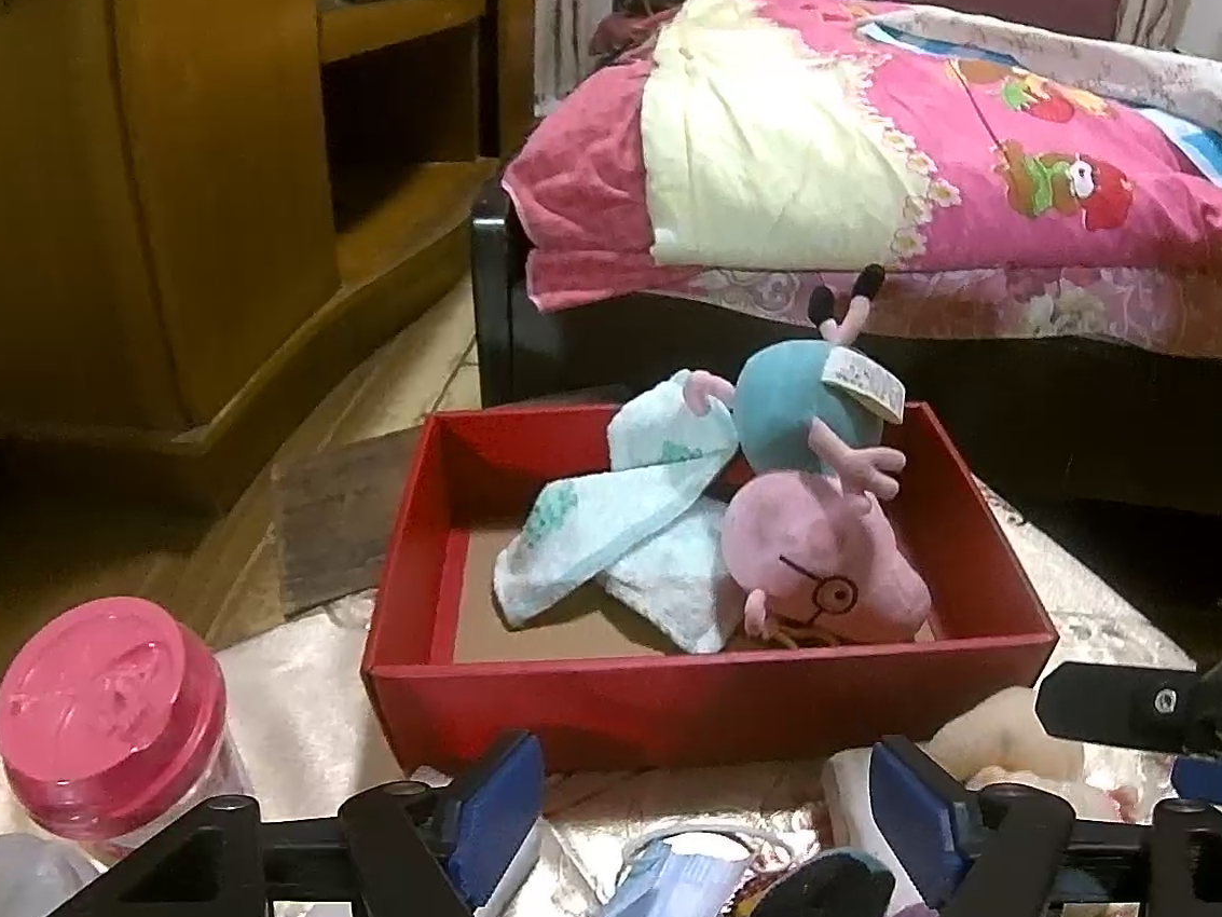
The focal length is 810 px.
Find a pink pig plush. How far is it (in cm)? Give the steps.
Position in the image: (818, 560)
Edge pixels: (724, 557), (903, 555)
Size in the image = sqrt((903 - 724)^2 + (557 - 555)^2) = 179 px
Actual size: about 8.6 cm
Depth = focal length * actual size / size in the image = 810 * 8.6 / 179 = 38.9 cm
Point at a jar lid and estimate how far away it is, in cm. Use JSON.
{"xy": [110, 706], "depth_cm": 18.0}
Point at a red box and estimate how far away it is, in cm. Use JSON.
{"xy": [740, 706], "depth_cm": 32.0}
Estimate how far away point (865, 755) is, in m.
0.32
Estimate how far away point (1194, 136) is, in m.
0.55
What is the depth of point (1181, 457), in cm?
63.5
